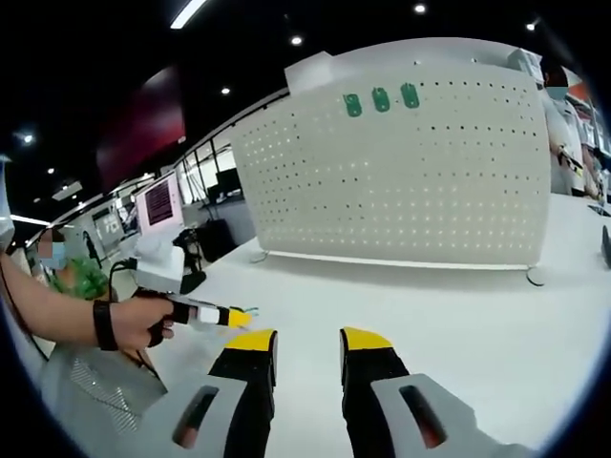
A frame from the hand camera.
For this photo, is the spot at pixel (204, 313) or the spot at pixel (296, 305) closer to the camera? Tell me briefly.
The spot at pixel (204, 313) is in front.
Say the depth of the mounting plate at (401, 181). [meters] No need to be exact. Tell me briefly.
Close to 0.31 meters.
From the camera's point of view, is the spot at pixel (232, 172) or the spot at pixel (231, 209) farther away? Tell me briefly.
The spot at pixel (232, 172) is deeper.
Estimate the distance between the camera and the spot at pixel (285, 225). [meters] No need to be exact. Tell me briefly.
Depth: 0.50 meters.
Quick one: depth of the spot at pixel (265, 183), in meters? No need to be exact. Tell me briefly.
Looks like 0.47 meters.
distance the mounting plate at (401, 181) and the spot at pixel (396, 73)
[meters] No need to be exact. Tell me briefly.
Straight line: 0.19 meters.
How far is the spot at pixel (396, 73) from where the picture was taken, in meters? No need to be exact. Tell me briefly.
Roughly 0.23 meters from the viewpoint.
